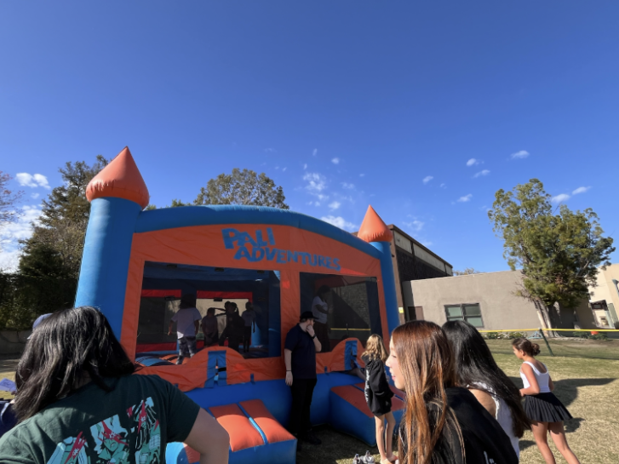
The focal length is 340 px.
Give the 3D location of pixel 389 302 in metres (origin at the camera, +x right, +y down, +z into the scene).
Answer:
(1.47, 1.32, 6.57)

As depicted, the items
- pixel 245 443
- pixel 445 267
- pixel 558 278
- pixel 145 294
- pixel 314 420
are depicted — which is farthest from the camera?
pixel 445 267

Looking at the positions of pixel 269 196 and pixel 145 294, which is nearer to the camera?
pixel 145 294

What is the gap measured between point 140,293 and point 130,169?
1.54 meters

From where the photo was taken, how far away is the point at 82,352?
46.7 inches

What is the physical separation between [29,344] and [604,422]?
7.04 meters

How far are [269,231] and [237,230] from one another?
50 centimetres

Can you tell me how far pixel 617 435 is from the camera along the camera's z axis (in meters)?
4.80

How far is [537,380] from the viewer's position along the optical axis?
3.68 meters

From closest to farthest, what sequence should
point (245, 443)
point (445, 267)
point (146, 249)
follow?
point (245, 443) → point (146, 249) → point (445, 267)

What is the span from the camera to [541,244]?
17274 mm

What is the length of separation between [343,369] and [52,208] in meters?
23.7

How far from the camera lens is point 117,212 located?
4.02 metres

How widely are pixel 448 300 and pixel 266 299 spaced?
15.9 meters

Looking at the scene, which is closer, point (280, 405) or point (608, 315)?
point (280, 405)

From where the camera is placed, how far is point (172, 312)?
390 inches

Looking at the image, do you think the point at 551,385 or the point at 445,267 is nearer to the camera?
the point at 551,385

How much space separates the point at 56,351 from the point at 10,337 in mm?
16278

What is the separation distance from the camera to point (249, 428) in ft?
12.1

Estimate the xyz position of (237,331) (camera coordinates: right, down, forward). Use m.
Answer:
(-1.44, 1.95, 6.72)

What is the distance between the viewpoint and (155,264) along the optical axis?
4.60 metres

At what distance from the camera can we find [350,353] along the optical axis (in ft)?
19.1

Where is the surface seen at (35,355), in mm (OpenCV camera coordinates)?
(-983, 442, 1186)
